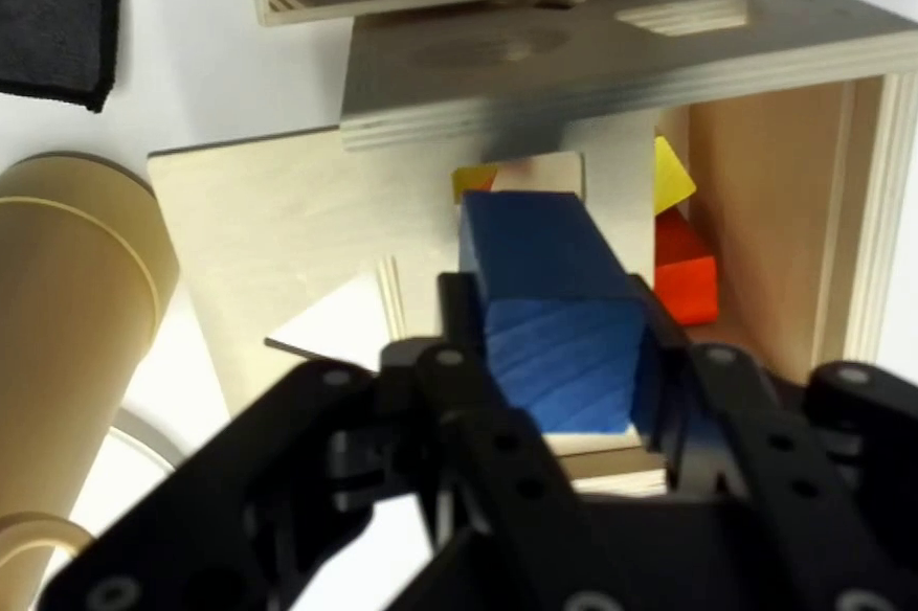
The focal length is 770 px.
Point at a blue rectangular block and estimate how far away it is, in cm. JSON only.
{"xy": [564, 321], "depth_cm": 14.0}
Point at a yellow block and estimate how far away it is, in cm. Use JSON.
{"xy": [676, 185], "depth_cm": 29.7}
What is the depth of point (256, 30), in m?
0.314
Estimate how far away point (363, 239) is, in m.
0.210
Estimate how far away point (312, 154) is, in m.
0.198
